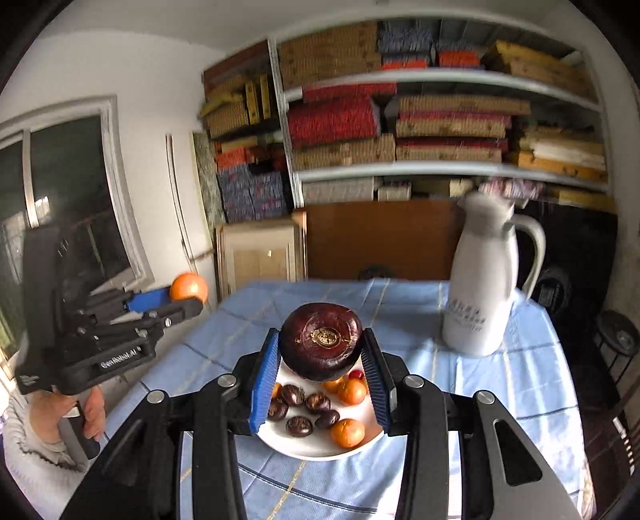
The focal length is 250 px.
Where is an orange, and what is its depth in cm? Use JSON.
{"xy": [187, 286], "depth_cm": 19.2}
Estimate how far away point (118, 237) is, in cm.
102.0
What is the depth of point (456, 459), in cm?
22.9
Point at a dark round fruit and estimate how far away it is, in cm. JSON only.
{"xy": [319, 343], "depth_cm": 11.1}
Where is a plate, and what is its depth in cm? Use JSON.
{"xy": [319, 447], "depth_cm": 29.2}
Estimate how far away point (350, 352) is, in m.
0.110
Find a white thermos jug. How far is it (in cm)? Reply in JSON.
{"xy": [485, 261], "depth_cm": 33.7}
